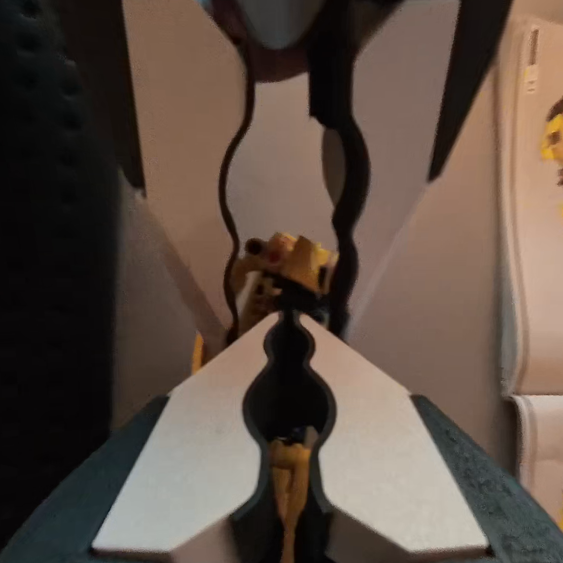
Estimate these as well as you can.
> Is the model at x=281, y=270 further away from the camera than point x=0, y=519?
no
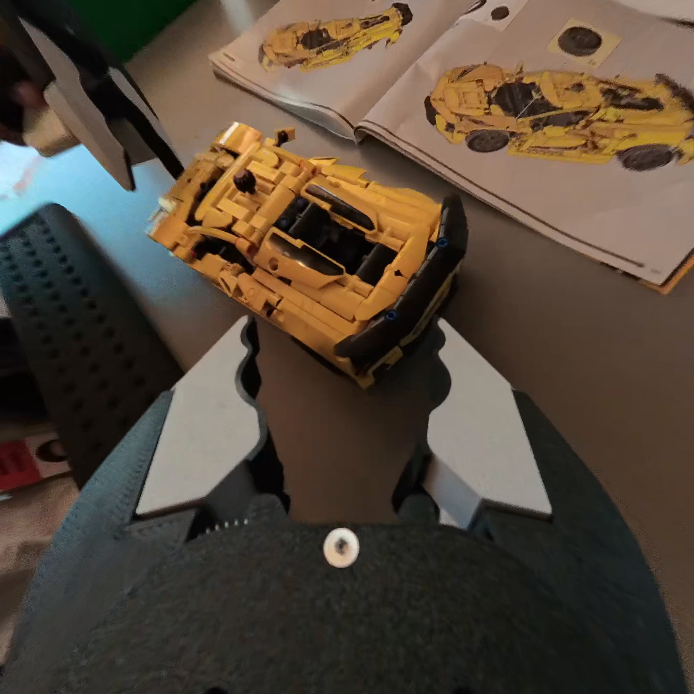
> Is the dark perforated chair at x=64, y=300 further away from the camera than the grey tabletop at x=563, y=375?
yes
